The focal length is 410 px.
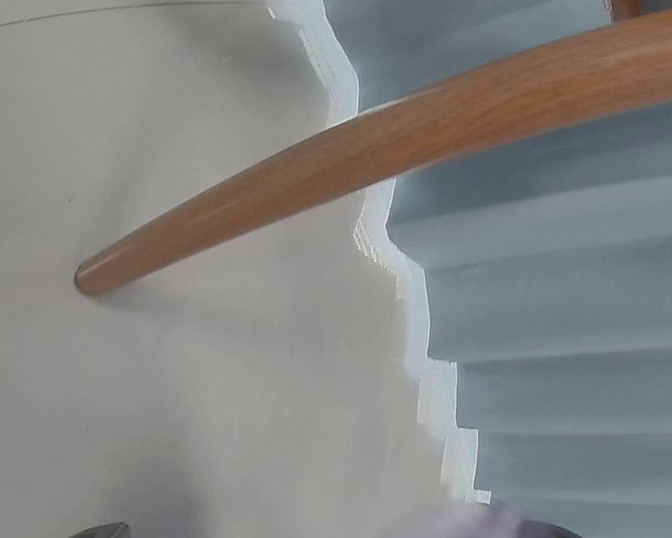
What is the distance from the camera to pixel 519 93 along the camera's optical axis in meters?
0.124

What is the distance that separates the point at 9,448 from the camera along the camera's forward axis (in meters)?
0.204

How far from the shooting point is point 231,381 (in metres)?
0.372

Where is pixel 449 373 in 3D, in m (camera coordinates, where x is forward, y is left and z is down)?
(0.772, -0.222, 0.198)

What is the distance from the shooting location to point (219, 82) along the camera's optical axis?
427 millimetres

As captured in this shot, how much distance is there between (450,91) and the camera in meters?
0.135

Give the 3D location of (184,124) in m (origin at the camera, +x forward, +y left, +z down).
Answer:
(0.378, 0.142, -0.141)

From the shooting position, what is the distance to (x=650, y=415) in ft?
1.780

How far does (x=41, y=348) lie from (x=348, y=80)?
566 mm

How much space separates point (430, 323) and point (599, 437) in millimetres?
425

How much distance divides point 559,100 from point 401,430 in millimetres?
600

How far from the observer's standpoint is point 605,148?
480 mm

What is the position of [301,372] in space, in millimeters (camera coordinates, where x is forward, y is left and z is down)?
(457, 39, 116)

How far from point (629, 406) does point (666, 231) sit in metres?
0.282

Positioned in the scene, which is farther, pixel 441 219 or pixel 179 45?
pixel 441 219

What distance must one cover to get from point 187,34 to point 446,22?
34.6 cm

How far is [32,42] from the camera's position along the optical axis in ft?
0.851

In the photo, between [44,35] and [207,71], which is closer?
[44,35]

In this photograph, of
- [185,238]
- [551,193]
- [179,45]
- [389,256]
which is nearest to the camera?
[185,238]

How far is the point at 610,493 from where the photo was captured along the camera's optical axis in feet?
2.081

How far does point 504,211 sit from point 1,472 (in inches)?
23.07

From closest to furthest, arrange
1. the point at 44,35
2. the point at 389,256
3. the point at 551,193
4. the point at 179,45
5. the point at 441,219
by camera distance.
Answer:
1. the point at 44,35
2. the point at 179,45
3. the point at 551,193
4. the point at 441,219
5. the point at 389,256

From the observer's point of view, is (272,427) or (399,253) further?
(399,253)
